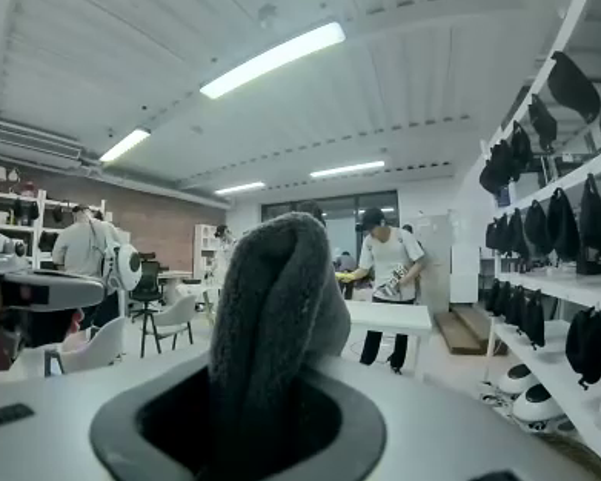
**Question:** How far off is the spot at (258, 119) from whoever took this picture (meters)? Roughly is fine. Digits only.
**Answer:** 2.7

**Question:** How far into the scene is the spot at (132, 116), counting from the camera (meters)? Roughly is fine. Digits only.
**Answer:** 2.2

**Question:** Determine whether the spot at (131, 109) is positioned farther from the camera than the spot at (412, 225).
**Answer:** no

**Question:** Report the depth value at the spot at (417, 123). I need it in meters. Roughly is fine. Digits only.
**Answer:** 2.9

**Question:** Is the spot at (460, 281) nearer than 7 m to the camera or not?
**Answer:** yes

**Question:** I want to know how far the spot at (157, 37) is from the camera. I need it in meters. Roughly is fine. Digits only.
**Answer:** 1.2

